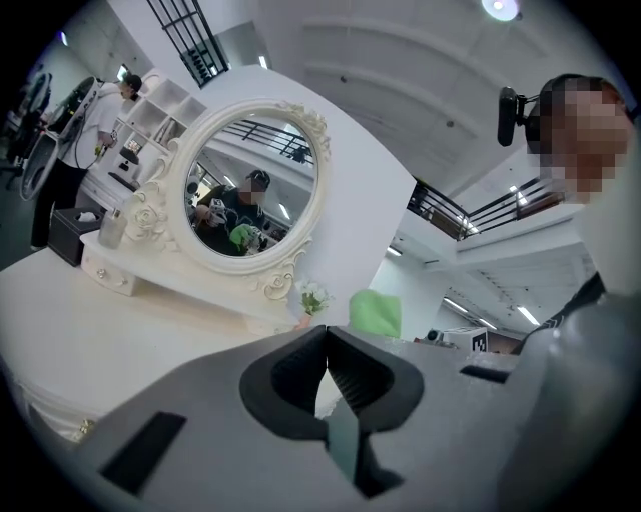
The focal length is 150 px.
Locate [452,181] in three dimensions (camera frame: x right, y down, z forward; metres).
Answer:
(4.013, -2.213, 3.567)

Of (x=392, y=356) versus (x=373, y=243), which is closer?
(x=392, y=356)

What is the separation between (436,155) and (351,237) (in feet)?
16.711

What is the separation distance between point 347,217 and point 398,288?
322.5 centimetres

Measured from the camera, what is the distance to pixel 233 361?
5.6 cm

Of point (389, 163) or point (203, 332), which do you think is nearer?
point (203, 332)

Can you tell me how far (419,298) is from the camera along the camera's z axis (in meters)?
3.414

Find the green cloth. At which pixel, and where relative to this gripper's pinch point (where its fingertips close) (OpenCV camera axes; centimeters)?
[377, 312], offset (6.2, 2.3, 6.9)

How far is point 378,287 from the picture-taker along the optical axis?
339.4cm

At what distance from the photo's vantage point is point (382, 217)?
94.9 centimetres

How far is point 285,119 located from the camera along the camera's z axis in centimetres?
45.8

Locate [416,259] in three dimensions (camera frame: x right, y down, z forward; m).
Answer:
(2.399, 0.178, 3.516)

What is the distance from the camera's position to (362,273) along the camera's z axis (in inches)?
35.61

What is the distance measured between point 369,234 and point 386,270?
2860mm

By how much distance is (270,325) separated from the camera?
49.6 cm

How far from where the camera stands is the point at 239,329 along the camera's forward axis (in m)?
0.447

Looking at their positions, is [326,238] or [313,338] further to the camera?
[326,238]

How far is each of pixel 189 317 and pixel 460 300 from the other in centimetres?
602.4
